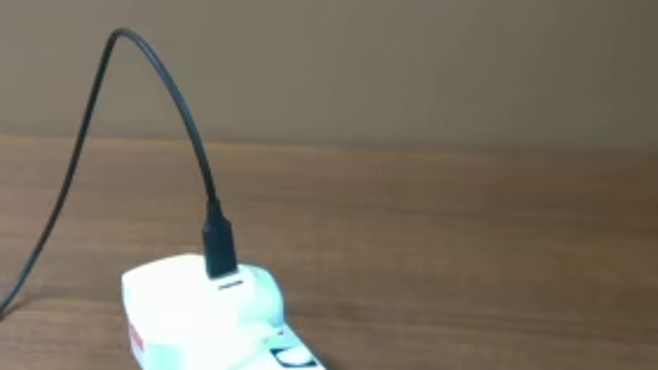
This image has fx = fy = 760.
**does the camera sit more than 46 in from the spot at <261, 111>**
Nope.

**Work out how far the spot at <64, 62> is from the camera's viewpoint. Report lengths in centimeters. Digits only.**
62.8

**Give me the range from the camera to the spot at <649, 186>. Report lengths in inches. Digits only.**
23.3

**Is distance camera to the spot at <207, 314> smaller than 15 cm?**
Nope.

